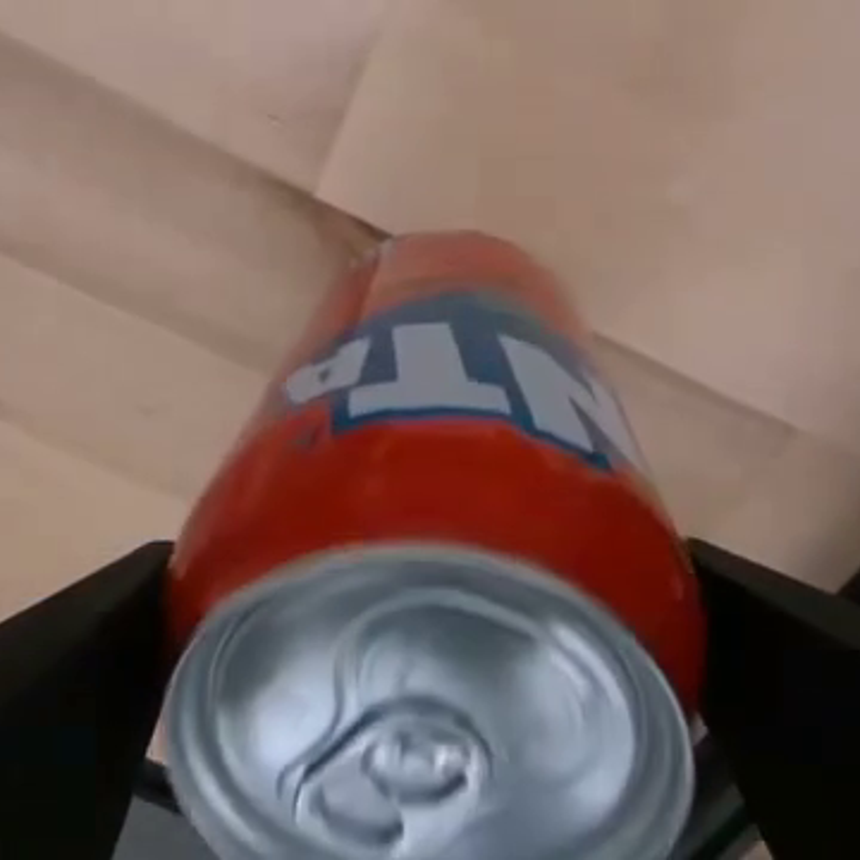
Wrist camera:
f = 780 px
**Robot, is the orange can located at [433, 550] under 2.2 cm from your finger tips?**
No

